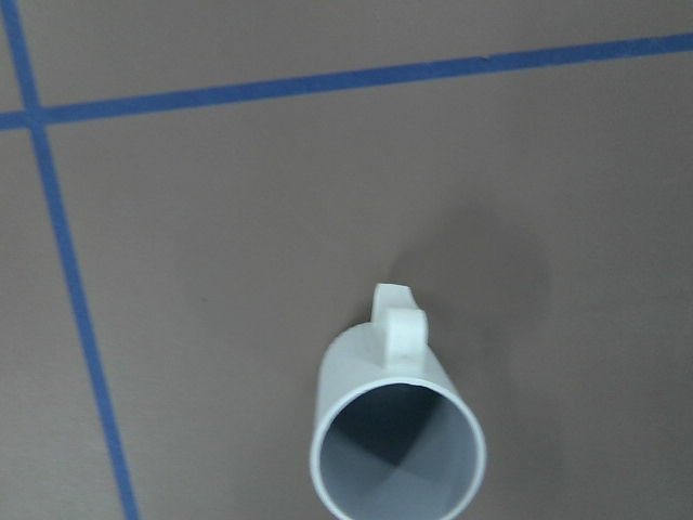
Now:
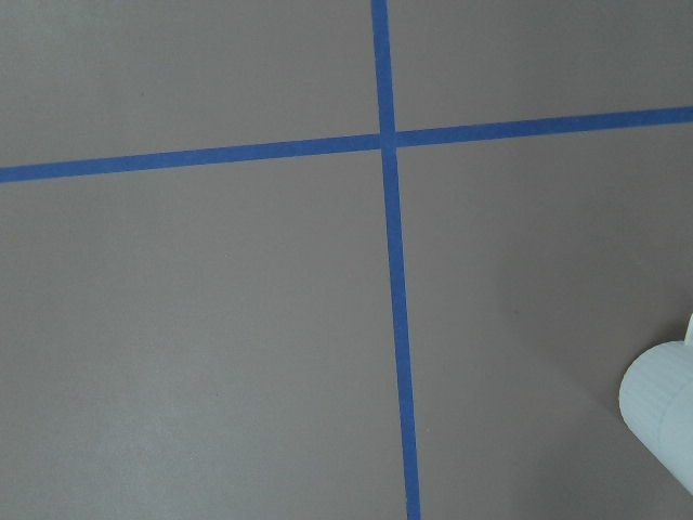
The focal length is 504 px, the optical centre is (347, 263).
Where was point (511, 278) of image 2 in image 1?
[192, 264]
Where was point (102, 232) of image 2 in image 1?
out of view
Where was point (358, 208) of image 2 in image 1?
[14, 195]
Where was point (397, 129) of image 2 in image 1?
[43, 104]
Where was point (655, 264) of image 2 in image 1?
[343, 242]
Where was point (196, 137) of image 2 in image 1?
out of view
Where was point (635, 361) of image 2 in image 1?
[331, 345]
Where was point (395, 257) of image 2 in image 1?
[63, 247]
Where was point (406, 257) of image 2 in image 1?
[75, 246]
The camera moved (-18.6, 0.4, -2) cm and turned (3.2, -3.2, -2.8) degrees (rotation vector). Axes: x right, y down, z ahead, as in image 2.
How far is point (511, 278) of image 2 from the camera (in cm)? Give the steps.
Match in image 1: (192, 264)
Lens distortion: small
Without the rotation = (192, 264) rotated by (-3.2, 3.2, 2.8) degrees = (222, 285)
Shift in x = 222 - 511 = -289 px
Pixels from centre = 222 - 347 = -125 px
Depth = (focal length * move right - pixels from centre * move ahead) / shift = (504 * (-18.6) - (-125) * (-2)) / (-289) = (-9374.4 - 250) / (-289) = -9624.4 / (-289) = 33.3 cm
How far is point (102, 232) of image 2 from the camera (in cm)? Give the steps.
Match in image 1: out of view, so can't triangulate
Depth by eye ~ 34.0 cm
